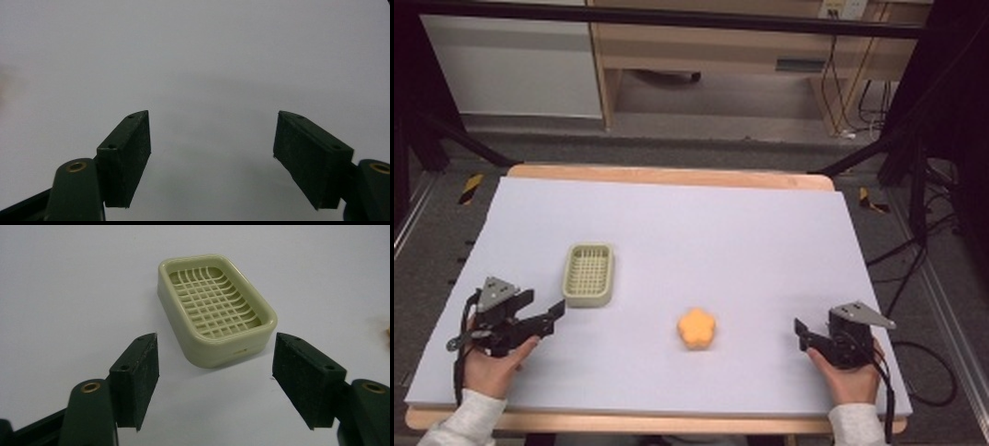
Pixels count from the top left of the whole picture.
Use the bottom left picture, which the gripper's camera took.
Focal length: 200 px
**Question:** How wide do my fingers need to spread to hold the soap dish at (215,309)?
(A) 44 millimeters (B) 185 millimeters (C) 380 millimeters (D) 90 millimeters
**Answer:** (D)

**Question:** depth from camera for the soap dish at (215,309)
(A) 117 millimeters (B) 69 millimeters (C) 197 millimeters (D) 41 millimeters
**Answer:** (C)

